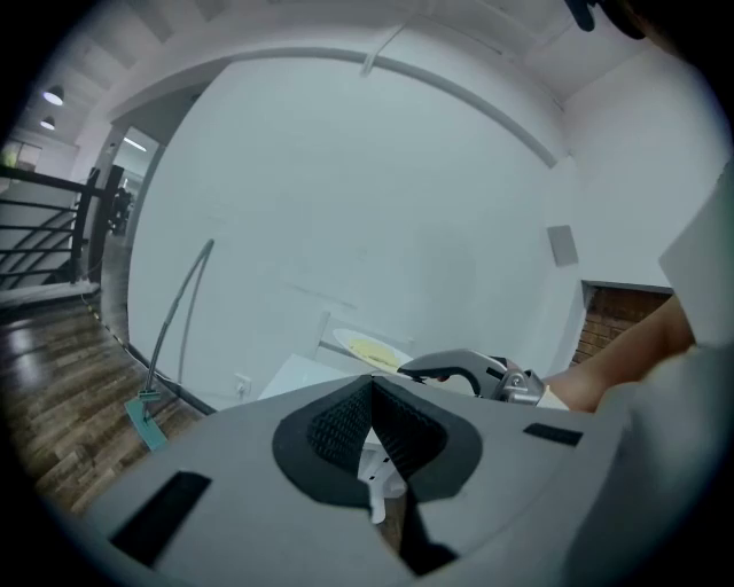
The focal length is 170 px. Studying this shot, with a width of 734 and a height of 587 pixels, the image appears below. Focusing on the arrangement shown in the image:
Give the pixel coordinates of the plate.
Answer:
(364,347)

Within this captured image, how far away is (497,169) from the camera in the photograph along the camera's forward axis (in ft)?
1.973

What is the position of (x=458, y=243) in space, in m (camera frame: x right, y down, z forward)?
(0.352, -0.192, 0.623)

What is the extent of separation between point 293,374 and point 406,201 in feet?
2.270

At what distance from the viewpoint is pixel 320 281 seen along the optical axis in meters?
0.600

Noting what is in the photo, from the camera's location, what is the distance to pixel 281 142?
1.716 feet

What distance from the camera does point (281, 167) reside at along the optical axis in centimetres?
53.9

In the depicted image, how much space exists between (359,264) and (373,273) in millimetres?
59

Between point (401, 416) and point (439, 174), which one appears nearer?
point (401, 416)

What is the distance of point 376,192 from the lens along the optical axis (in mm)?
580

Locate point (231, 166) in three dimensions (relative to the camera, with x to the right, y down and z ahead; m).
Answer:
(-0.575, -0.527, 0.515)

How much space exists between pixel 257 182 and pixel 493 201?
3.237 feet

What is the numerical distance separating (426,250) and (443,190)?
0.259 m

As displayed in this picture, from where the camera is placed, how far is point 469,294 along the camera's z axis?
25.55 inches

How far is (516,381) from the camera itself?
114mm

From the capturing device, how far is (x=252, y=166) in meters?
0.526

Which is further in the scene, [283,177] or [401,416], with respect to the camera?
[283,177]
